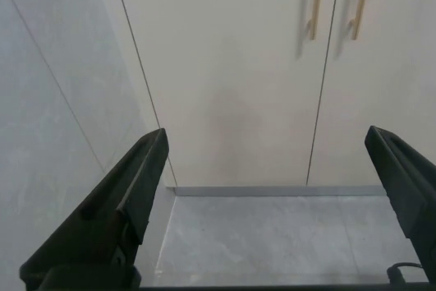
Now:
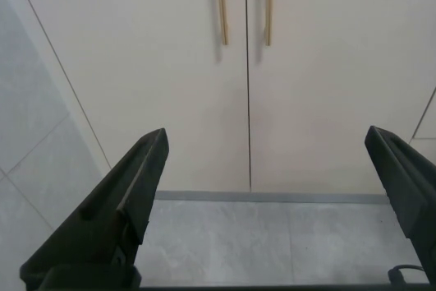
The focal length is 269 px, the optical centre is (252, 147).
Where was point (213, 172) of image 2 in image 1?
[272, 166]
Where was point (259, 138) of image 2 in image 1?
[325, 131]
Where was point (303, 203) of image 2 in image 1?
[352, 196]
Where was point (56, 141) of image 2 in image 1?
[131, 138]
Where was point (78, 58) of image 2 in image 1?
[159, 54]
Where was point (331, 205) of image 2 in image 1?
[379, 197]
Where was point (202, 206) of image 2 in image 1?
[253, 202]
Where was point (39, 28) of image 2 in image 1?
[126, 25]
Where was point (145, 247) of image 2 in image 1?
[203, 242]
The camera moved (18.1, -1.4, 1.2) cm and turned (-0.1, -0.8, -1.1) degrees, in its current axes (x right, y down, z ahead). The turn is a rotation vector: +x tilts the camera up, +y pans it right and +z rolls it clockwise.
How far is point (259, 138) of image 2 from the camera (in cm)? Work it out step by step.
Match in image 1: (325, 131)
Lens distortion: small
Corrected for the turn = (325, 131) rotated by (0.1, 0.8, 1.1) degrees = (329, 132)
Disparity in x = 329 - 259 = 70 px
Pixels from centre = 329 - 252 = 77 px
Depth = (focal length × move right - pixels from centre × move ahead) / disparity = (269 × 18.1 - 77 × 1.2) / 70 = (4868.9 - 92.4) / 70 = 4776.5 / 70 = 68.2 cm
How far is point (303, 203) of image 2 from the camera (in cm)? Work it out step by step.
Match in image 1: (352, 196)
Lens distortion: small
Corrected for the turn = (352, 196) rotated by (0.1, 0.8, 1.1) degrees = (355, 198)
Disparity in x = 355 - 303 = 52 px
Pixels from centre = 355 - 252 = 103 px
Depth = (focal length × move right - pixels from centre × move ahead) / disparity = (269 × 18.1 - 103 × 1.2) / 52 = (4868.9 - 123.6) / 52 = 4745.3 / 52 = 91.3 cm
